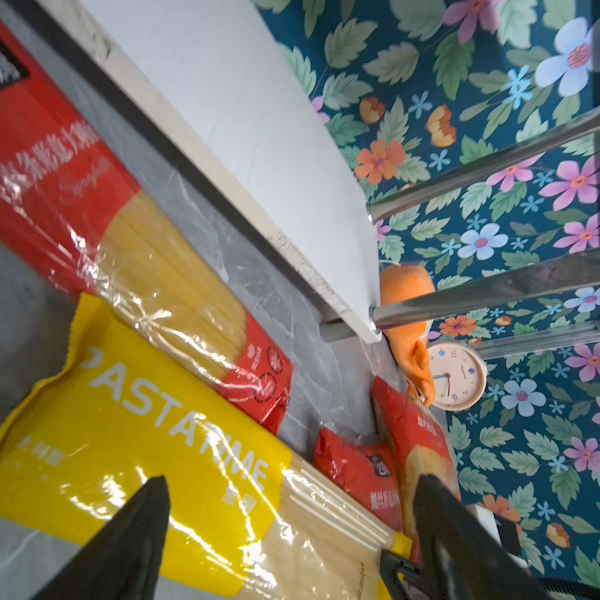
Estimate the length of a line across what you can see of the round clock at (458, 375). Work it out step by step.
Real size ≈ 12.1 cm
Edges: (455, 342), (462, 409)
Size in the image = √((462 - 455)² + (409 - 342)²) = 67 px
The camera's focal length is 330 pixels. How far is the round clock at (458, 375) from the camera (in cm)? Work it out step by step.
Distance from the camera = focal length · real size / size in the image = 330 · 12.1 / 67 = 59.6 cm
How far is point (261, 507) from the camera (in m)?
0.201
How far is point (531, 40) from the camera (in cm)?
42.2
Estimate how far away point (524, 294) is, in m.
0.295
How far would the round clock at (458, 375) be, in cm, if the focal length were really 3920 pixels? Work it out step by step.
Distance from the camera = focal length · real size / size in the image = 3920 · 12.1 / 67 = 707.9 cm
